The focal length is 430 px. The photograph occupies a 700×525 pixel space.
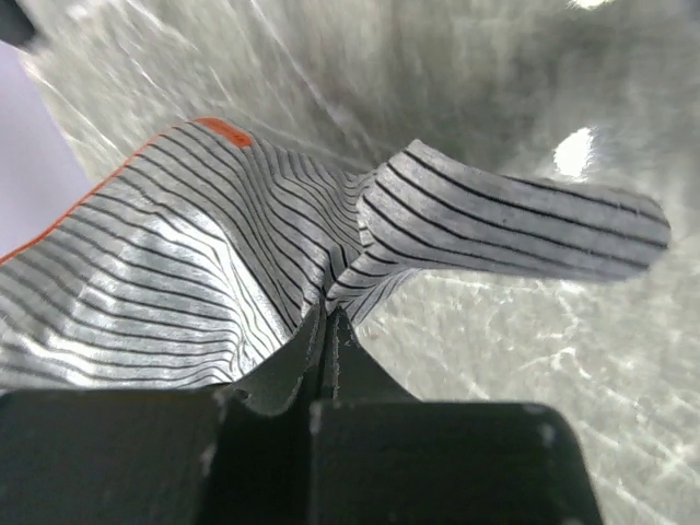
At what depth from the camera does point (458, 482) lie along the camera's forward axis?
3.0 centimetres

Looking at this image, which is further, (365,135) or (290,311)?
(365,135)

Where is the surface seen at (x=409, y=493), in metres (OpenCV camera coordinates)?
(0.004, 0.016, 0.029)

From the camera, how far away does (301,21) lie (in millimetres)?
230

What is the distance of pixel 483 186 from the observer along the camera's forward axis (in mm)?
126

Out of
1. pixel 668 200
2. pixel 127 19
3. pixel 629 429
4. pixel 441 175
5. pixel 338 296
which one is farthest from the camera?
pixel 127 19

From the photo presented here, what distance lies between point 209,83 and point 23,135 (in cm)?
34.2

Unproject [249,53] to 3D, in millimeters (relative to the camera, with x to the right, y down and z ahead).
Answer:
(-61, -132, 265)

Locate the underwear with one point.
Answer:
(208, 252)

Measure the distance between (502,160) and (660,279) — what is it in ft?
0.299

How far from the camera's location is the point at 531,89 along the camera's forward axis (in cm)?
18.3

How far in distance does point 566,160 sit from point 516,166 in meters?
0.022

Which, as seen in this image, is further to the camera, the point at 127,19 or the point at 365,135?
the point at 127,19

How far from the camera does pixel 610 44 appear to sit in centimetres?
15.7

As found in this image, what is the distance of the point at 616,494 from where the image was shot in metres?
0.303

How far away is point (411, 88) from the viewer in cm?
21.5

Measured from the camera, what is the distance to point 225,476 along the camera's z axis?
3.8 cm

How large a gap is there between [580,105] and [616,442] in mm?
219
